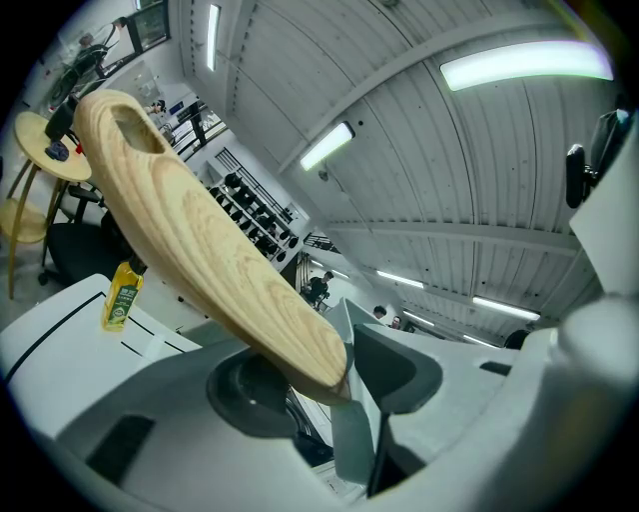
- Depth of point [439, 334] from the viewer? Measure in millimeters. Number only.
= 4119
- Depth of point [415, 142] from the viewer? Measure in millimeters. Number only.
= 1229
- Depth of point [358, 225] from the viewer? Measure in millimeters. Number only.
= 3114
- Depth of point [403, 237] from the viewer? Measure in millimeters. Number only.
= 2597
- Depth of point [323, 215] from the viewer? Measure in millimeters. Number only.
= 4010
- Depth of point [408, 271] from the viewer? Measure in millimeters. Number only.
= 3411
